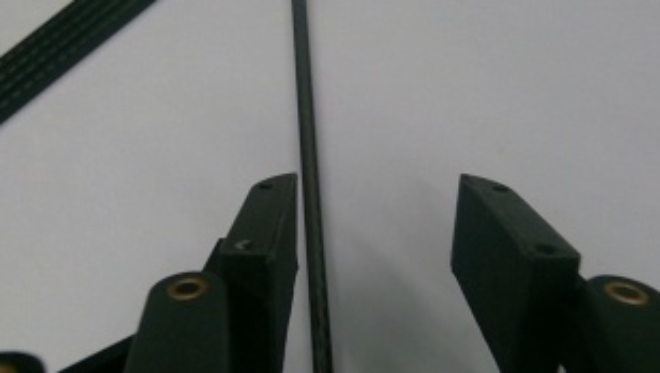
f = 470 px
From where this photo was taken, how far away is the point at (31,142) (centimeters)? That's 15.6 cm.
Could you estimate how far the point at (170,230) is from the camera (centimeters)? Its depth is about 13.8 cm.
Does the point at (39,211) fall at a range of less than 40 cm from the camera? Yes
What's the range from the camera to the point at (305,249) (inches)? Depth: 5.3 in.
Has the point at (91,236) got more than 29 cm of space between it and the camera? No
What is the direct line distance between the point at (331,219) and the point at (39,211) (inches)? Just about 3.5 in.
